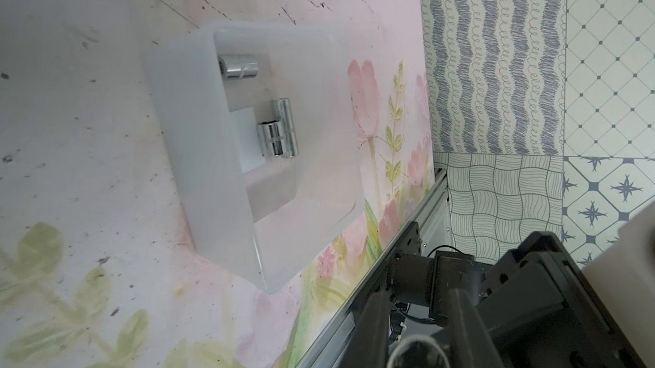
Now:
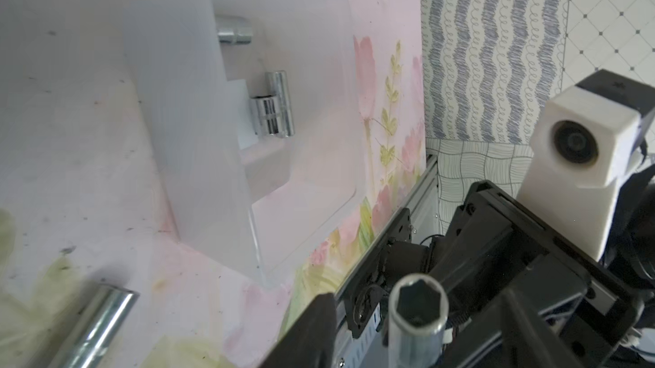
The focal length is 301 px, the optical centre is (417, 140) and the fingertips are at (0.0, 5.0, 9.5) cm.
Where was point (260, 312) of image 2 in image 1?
[270, 321]
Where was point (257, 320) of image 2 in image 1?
[267, 328]
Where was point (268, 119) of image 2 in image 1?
[273, 142]
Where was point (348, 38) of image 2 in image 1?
[345, 67]
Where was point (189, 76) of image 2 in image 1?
[200, 111]
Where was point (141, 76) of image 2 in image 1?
[163, 111]
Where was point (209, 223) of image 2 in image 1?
[219, 236]
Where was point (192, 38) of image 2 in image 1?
[201, 82]
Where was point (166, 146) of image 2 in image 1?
[184, 170]
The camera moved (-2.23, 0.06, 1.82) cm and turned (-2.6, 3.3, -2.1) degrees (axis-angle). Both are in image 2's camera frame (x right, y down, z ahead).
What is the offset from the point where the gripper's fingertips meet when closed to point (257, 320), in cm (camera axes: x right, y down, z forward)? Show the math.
Match in image 1: (267, 328)
Lens distortion: small
Without the rotation = (267, 328) rotated by (2.6, -3.3, 2.1) degrees = (242, 309)
Shift in x = 242 - 257 = -15 px
Pixels from centre = 242 - 417 = -175 px
Depth = (focal length · move right - pixels from centre · move ahead) / shift = (301 · (-2.23) - (-175) · 1.82) / (-15) = (-671.23 - (-318.5)) / (-15) = -352.73 / (-15) = 23.5 cm
Right of the camera ≈ -12.5 cm
Down from the camera ≈ 13.2 cm
Offset = (right, down, depth) - fingertips = (-12.5, 13.2, 23.5) - (0.0, 5.0, 9.5) = (-12.5, 8.2, 14.0) cm
Is that point where the fingertips would close? no
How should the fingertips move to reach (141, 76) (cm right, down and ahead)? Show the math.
Match in image 1: (163, 111)
Lens distortion: small
Without the rotation = (163, 111) rotated by (2.6, -3.3, 2.1) degrees = (132, 85)
Shift in x = 132 - 141 = -9 px, too small to triangulate
Depth ≈ 15.1 cm
Right of the camera ≈ -13.8 cm
Down from the camera ≈ -3.0 cm
Offset = (right, down, depth) - fingertips = (-13.8, -3.0, 15.1) - (0.0, 5.0, 9.5) = (-13.8, -8.0, 5.6) cm
Is that point where the fingertips would close? no
